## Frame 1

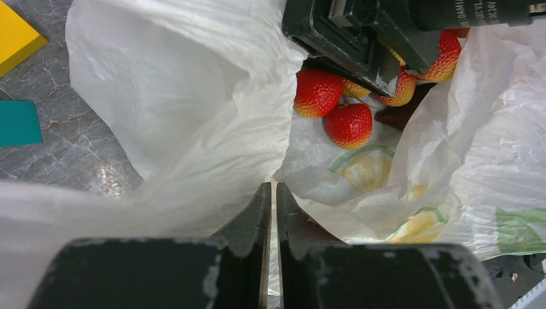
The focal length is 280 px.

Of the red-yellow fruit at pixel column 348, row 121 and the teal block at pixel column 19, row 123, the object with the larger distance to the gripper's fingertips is the teal block.
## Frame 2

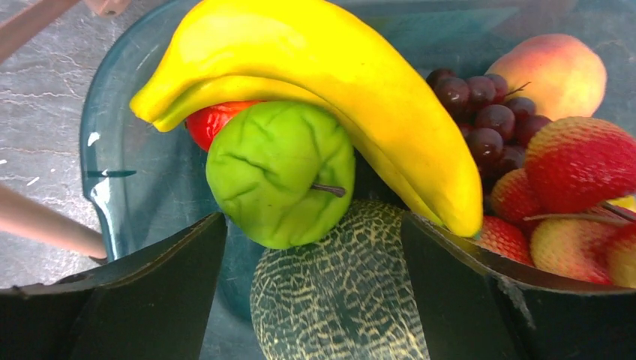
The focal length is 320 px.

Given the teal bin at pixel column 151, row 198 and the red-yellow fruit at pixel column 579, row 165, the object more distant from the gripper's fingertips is the teal bin.
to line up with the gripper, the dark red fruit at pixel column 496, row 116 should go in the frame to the left.
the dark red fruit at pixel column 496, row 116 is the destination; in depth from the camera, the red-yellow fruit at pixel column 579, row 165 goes farther
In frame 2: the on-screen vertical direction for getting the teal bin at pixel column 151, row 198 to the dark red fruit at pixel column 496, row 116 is up
